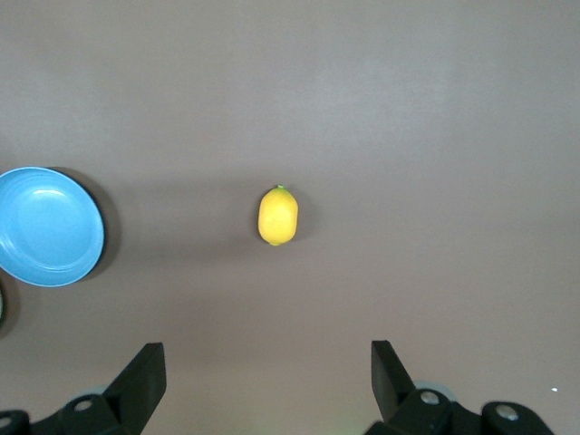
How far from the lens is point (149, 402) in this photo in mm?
132

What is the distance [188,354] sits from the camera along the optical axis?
0.633 metres

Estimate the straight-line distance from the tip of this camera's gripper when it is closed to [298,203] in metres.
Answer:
0.414

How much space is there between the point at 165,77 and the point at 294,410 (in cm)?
62.0

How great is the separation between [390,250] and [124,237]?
444mm

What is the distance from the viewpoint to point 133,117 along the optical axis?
0.541 meters

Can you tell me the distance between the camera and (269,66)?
52.1cm

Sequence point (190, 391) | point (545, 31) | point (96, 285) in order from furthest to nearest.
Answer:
point (190, 391) > point (96, 285) > point (545, 31)

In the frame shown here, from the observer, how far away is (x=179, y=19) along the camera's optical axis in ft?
1.668

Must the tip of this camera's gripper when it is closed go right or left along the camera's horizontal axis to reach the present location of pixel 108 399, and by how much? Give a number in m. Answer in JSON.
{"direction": "left", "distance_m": 0.048}

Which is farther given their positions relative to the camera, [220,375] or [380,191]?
[220,375]

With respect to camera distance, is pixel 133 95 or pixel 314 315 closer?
pixel 133 95

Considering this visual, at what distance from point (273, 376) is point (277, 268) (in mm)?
210

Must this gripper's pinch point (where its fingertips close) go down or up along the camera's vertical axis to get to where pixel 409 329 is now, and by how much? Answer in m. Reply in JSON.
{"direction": "down", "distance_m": 0.135}

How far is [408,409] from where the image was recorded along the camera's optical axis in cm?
10.1

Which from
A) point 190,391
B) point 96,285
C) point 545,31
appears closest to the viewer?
point 545,31

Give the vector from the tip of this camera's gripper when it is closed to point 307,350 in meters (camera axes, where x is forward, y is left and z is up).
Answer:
(0.464, -0.038, -0.176)

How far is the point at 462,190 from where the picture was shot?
55.9cm

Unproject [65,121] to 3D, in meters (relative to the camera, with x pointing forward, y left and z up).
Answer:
(0.543, 0.354, 0.152)

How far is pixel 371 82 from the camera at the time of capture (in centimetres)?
52.4

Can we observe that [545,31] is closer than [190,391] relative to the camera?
Yes

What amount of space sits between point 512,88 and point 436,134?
128 millimetres

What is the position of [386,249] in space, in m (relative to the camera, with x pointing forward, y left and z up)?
(0.583, -0.157, -0.051)

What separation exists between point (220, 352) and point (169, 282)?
6.21 inches

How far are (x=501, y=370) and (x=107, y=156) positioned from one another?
776 millimetres

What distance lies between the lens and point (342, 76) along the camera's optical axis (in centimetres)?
52.3

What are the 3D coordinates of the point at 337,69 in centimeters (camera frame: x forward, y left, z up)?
(52.1, -6.7, 22.3)
